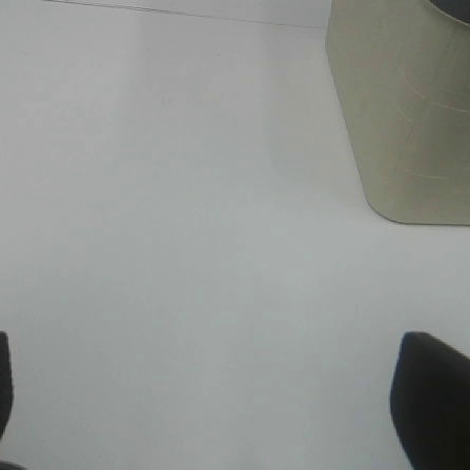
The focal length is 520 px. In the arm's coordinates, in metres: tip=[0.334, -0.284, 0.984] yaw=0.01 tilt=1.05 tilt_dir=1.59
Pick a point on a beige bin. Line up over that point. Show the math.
Beige bin: at (438, 116)
Spot straight below the gripper: below the picture
Offset right in the picture ≈ 0.171 m
Offset up in the picture ≈ 0.248 m
Picture right, in the arm's axes = (cos(yaw), sin(yaw)) = (cos(0.01), sin(0.01)) = (1.000, 0.010)
Picture up, in the arm's axes = (-sin(yaw), cos(yaw)) = (-0.010, 1.000)
Move = offset right * picture right + offset up * picture up = 0.171 * (1.000, 0.010) + 0.248 * (-0.010, 1.000) = (0.169, 0.250) m
Goal = tip + move = (0.334, -0.284) + (0.169, 0.250) = (0.503, -0.034) m
Distance to move = sqrt(0.169^2 + 0.250^2) = 0.302 m
Lined up before moving (within 0.02 m)? 0.302 >= 0.02, so no
